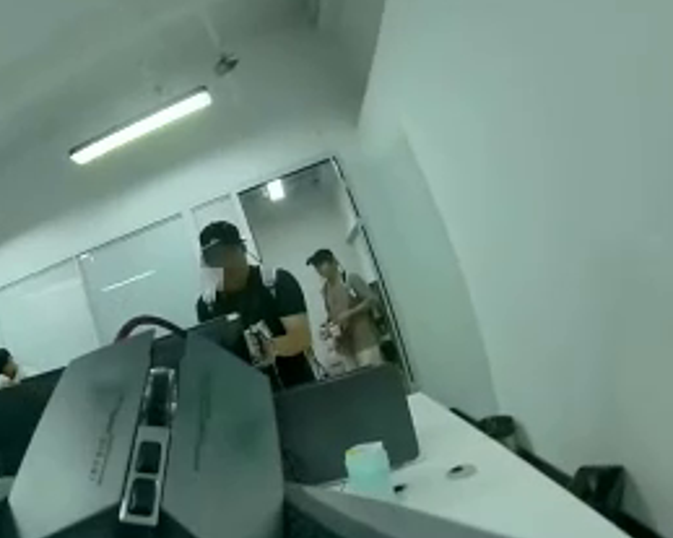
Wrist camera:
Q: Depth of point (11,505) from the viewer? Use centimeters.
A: About 6.1 centimeters
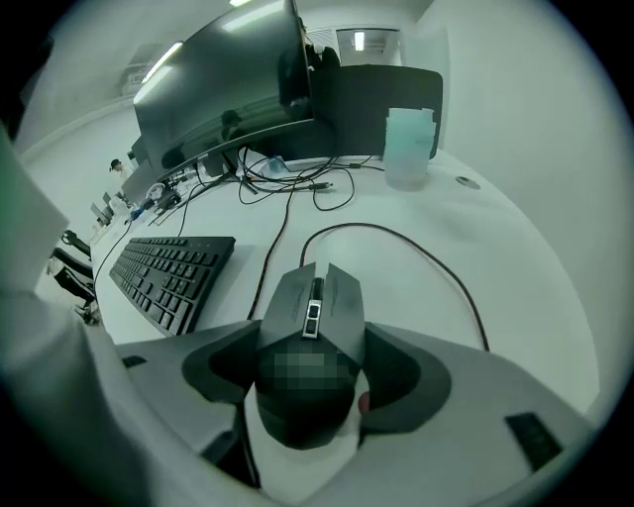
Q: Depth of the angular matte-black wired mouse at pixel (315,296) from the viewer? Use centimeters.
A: About 11.2 centimeters
